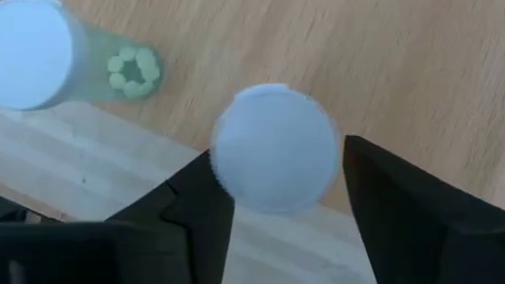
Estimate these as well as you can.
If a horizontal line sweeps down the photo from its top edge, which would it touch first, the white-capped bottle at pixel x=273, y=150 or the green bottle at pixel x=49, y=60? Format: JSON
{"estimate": "the green bottle"}

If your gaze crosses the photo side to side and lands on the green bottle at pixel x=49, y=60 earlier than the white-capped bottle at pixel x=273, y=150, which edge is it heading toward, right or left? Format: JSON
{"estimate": "right"}

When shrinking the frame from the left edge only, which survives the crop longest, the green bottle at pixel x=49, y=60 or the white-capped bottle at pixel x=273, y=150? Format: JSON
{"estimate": "the white-capped bottle"}

